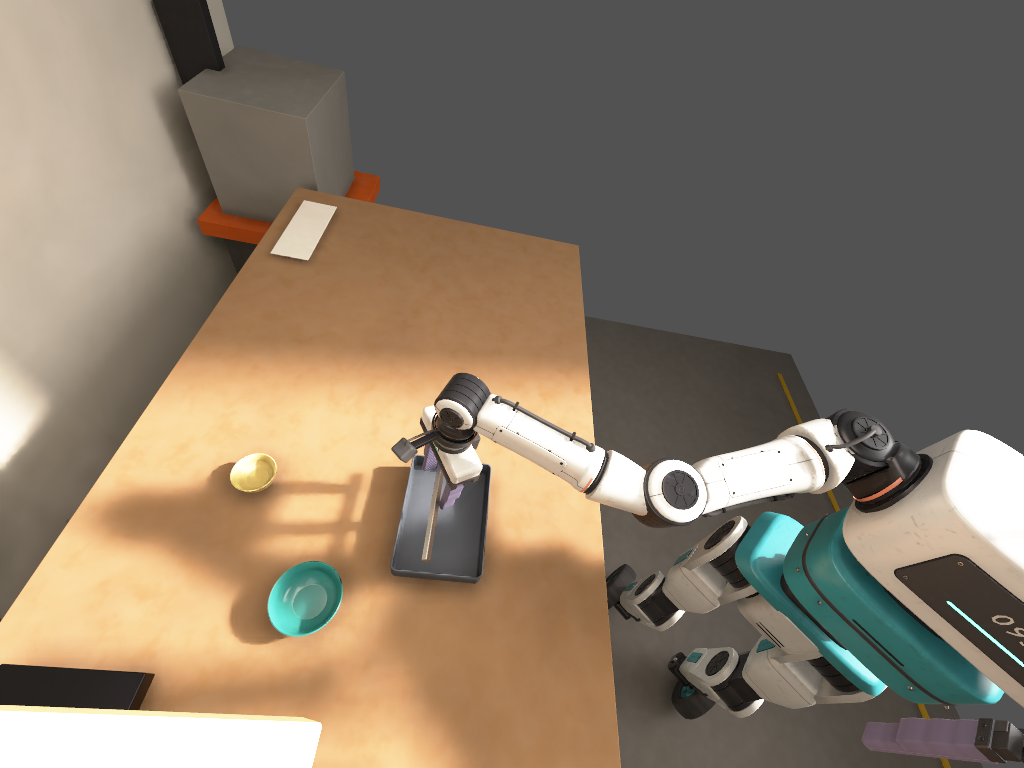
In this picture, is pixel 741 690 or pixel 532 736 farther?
pixel 741 690

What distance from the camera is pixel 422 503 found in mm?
840

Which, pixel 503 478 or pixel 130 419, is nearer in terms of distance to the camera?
pixel 503 478

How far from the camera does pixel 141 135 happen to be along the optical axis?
123.1cm

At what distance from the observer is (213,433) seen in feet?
2.791

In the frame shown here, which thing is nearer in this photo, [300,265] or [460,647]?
[460,647]

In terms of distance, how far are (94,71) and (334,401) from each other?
104.6 centimetres

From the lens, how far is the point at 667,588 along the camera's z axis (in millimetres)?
1126

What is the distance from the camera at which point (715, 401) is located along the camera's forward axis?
2371 mm

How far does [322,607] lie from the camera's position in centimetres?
70.9

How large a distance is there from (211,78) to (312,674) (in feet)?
5.287

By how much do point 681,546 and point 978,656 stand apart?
1324mm

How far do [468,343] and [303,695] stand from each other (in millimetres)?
779

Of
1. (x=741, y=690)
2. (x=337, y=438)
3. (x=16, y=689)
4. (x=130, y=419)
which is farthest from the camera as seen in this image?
(x=130, y=419)

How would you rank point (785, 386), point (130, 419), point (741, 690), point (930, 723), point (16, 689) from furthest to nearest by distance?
point (785, 386) → point (130, 419) → point (741, 690) → point (16, 689) → point (930, 723)

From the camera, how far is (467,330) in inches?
45.39

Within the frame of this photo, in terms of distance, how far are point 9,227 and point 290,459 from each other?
81.6cm

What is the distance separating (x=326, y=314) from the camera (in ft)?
3.569

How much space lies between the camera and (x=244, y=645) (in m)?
0.665

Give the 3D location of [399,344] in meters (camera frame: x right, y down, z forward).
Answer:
(-0.285, -0.100, 1.078)

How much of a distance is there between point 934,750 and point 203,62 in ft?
6.772

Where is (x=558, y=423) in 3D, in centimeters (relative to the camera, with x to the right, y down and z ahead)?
(11.3, 9.6, 103.2)

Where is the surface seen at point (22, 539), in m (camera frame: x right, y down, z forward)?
(-1.226, 0.389, 1.066)
